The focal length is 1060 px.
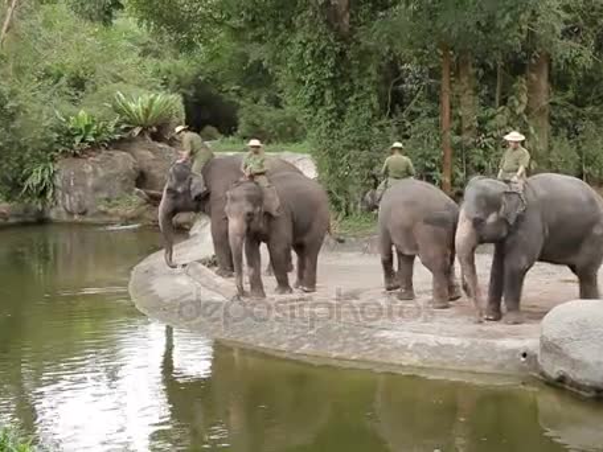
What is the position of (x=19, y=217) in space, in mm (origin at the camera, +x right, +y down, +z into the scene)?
(-7777, -237, 29305)

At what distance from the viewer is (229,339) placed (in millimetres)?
13841

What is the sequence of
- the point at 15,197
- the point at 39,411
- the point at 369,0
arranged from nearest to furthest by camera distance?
1. the point at 39,411
2. the point at 369,0
3. the point at 15,197

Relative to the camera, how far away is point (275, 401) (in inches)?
438

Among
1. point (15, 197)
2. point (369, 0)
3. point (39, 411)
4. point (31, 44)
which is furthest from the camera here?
point (31, 44)

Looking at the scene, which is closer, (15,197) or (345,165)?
(345,165)

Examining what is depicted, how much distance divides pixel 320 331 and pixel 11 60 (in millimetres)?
24621

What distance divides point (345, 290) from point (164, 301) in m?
2.81

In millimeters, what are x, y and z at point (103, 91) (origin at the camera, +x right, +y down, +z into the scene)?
(-6362, -4319, 34220)

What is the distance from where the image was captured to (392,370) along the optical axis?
11995 millimetres

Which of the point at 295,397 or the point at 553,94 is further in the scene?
the point at 553,94

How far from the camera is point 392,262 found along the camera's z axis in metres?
14.7

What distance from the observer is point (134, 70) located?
38062 mm

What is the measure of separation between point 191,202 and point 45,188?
48.2 ft

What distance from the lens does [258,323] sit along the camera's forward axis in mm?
13878

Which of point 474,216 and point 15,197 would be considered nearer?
point 474,216

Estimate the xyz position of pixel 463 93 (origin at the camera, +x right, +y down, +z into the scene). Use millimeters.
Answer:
(2997, -2459, 19642)

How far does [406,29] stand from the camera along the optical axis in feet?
59.8

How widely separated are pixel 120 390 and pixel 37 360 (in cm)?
205

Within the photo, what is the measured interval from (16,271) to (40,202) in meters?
9.37

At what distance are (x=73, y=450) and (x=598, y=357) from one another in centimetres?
521

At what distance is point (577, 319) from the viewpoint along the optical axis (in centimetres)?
1092

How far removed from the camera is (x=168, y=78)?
1672 inches
